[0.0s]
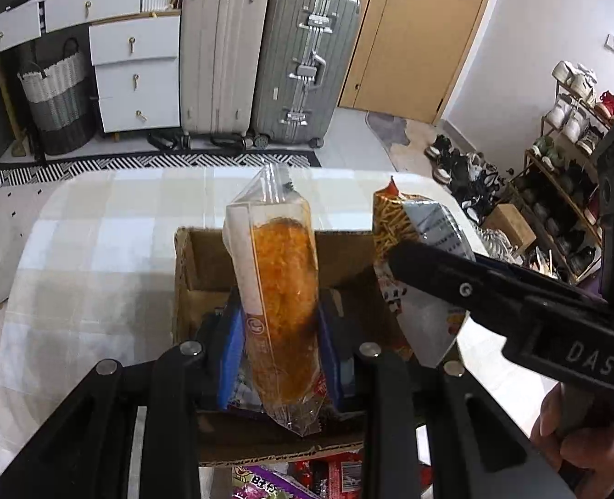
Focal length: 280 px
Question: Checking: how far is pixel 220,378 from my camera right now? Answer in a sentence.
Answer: Pixel 220,378 sits about 70 mm away.

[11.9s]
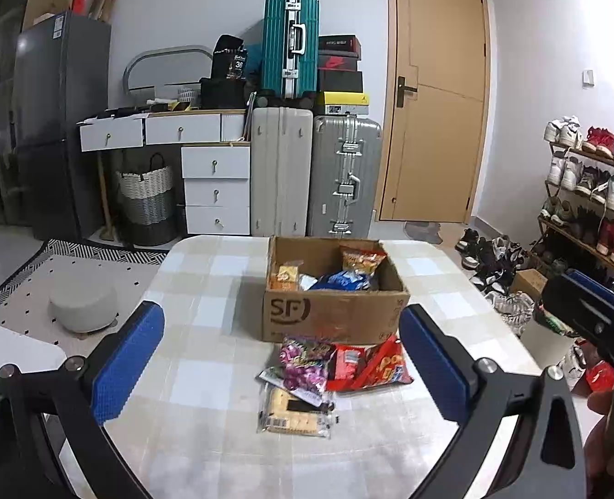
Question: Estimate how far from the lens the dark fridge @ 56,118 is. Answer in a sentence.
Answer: The depth is 1059 mm.

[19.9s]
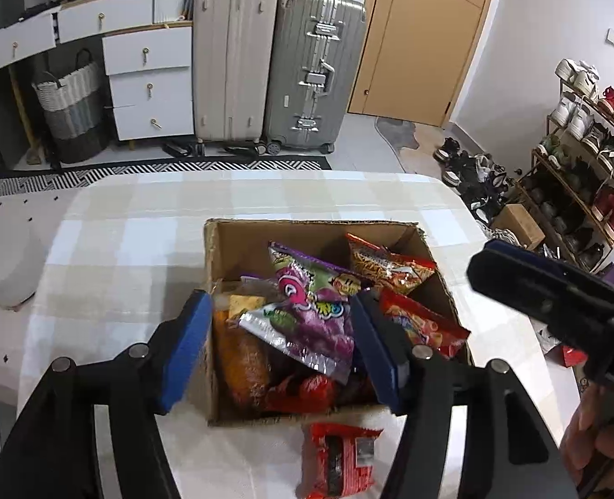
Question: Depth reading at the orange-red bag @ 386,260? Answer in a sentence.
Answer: It's about 254 mm away.

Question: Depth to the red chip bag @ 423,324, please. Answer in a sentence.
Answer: It's about 197 mm away.

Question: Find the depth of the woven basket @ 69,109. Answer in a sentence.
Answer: The woven basket @ 69,109 sits about 798 mm away.

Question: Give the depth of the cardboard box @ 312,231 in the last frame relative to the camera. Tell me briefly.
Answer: Looks like 257 mm.

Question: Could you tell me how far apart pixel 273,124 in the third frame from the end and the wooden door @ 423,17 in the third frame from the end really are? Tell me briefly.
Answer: Best guess: 1371 mm.

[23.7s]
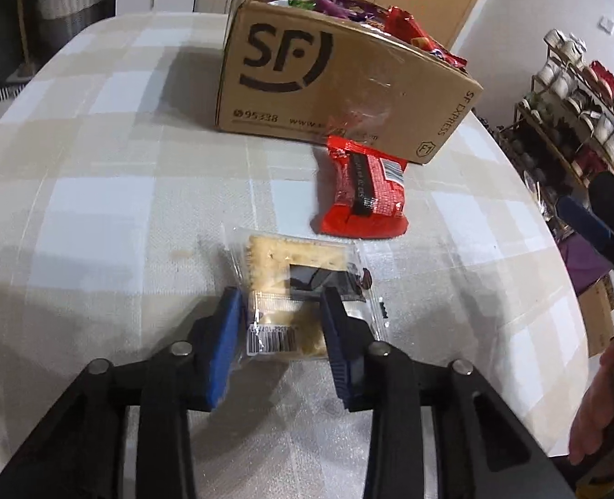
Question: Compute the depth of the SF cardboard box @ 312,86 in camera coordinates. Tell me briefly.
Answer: Somewhere near 174 mm.

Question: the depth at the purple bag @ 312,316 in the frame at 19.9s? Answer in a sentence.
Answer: It's roughly 202 mm from the lens.

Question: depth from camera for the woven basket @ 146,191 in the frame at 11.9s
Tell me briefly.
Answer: Estimated at 1388 mm.

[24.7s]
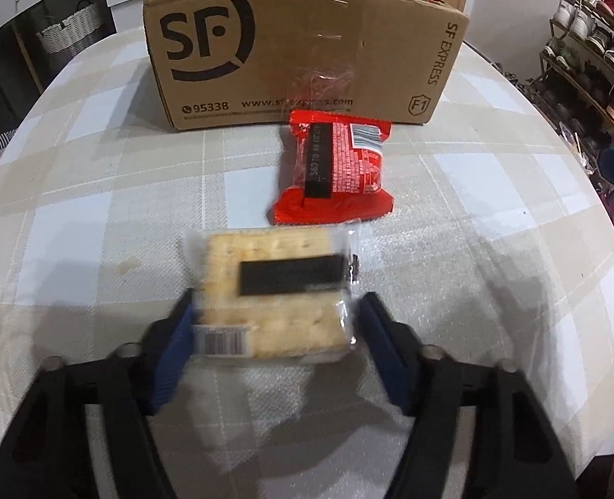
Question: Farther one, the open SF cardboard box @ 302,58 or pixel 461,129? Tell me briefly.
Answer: Farther: pixel 461,129

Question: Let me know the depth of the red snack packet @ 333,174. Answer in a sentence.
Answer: Its depth is about 152 mm.

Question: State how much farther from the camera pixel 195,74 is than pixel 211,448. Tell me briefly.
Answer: Looks like 36 mm.

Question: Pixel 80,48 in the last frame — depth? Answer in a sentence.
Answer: Its depth is about 723 mm.

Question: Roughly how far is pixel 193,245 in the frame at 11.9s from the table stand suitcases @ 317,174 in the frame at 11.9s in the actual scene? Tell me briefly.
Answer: Around 922 mm, point to point.

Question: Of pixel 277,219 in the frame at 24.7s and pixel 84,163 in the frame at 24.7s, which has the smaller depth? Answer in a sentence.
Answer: Pixel 277,219 in the frame at 24.7s is closer.

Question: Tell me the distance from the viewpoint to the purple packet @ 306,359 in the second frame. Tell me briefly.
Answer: 368 mm, roughly.

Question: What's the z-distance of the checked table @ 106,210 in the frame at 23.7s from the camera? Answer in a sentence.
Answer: I'd say 154 mm.

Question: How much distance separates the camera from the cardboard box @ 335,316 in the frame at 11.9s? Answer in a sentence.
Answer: That's 396 mm.

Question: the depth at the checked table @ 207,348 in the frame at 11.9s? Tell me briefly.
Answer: 406 mm, roughly.

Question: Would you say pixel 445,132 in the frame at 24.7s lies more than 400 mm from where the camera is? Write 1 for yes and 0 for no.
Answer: 0

